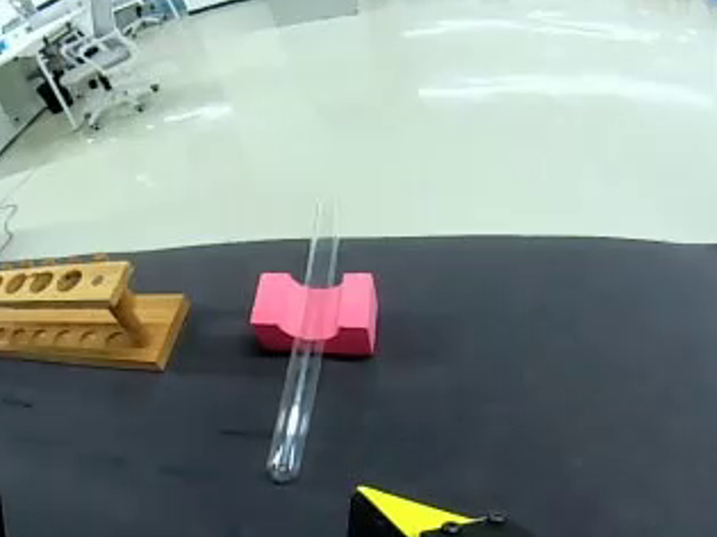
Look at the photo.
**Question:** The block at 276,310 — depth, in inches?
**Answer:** 12.5 inches

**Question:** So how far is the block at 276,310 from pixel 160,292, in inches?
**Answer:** 5.6 inches

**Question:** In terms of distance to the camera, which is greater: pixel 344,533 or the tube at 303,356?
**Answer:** the tube at 303,356

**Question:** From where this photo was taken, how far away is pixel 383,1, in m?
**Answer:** 3.676 metres

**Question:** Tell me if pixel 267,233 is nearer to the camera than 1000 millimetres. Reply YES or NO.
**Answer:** NO

